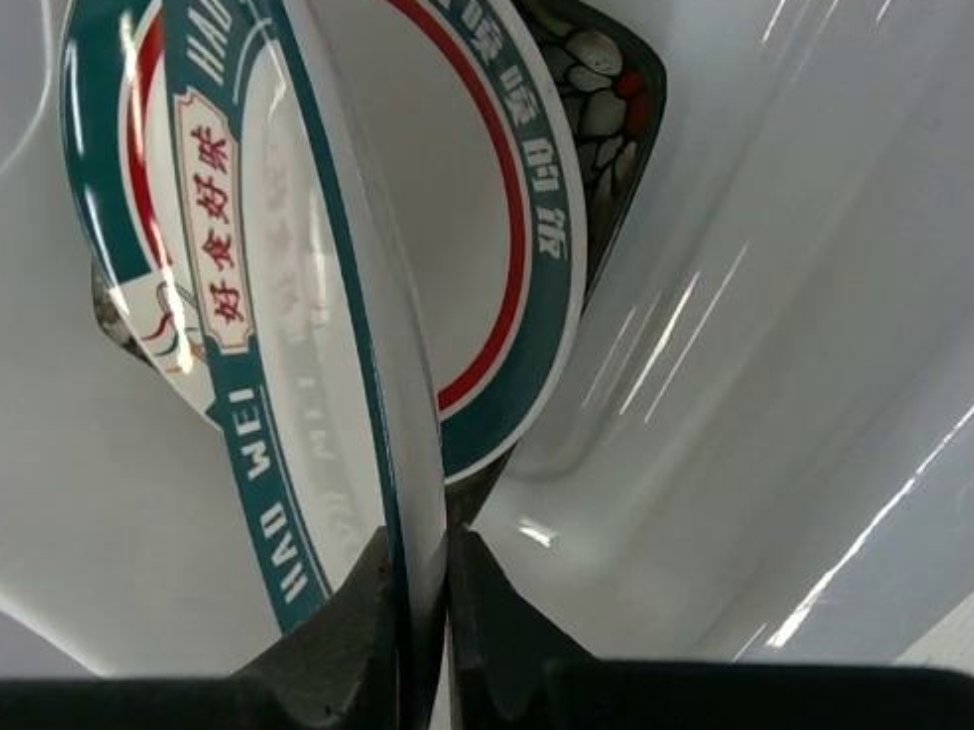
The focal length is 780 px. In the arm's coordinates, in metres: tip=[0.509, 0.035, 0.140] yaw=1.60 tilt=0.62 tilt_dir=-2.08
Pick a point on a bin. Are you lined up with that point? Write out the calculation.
Bin: at (818, 312)
Spot straight below the gripper: (657, 309)
Gap right in the picture ≈ 0.048 m
Gap up in the picture ≈ 0.008 m
Picture right, in the arm's axes = (cos(yaw), sin(yaw)) = (cos(1.60), sin(1.60)) = (-0.029, 1.000)
Picture up, in the arm's axes = (-sin(yaw), cos(yaw)) = (-1.000, -0.029)
Move = gap right × picture right + gap up × picture up = 0.048 × (-0.029, 1.000) + 0.008 × (-1.000, -0.029) = (-0.009, 0.048) m
Goal = tip + move = (0.509, 0.035) + (-0.009, 0.048) = (0.500, 0.083) m
Length of the move = √((-0.009)² + 0.048²) = 0.049 m
Lined up (within 0.02 m)? 0.049 ≥ 0.02, so no
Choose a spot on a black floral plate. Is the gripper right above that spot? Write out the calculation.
Black floral plate: at (600, 94)
Spot straight below the gripper: (657, 309)
Gap right in the picture ≈ -0.015 m
Gap up in the picture ≈ 0.068 m
Picture right, in the arm's axes = (cos(yaw), sin(yaw)) = (cos(1.60), sin(1.60)) = (-0.029, 1.000)
Picture up, in the arm's axes = (-sin(yaw), cos(yaw)) = (-1.000, -0.029)
Move = gap right × picture right + gap up × picture up = -0.015 × (-0.029, 1.000) + 0.068 × (-1.000, -0.029) = (-0.068, -0.017) m
Goal = tip + move = (0.509, 0.035) + (-0.068, -0.017) = (0.441, 0.018) m
Length of the move = √((-0.068)² + (-0.017)²) = 0.070 m
Lined up (within 0.02 m)? 0.070 ≥ 0.02, so no
